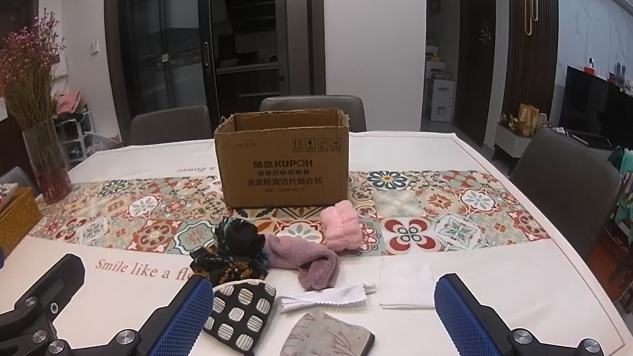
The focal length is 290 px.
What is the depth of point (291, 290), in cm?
36.3
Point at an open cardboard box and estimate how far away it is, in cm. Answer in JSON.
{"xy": [283, 165], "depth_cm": 49.0}
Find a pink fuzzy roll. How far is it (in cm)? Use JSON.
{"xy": [341, 225], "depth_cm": 41.0}
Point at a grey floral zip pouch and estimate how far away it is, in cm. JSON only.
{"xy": [324, 355], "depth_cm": 26.2}
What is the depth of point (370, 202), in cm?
54.8
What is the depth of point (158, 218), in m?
0.512
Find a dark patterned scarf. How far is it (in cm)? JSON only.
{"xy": [229, 254], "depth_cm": 36.6}
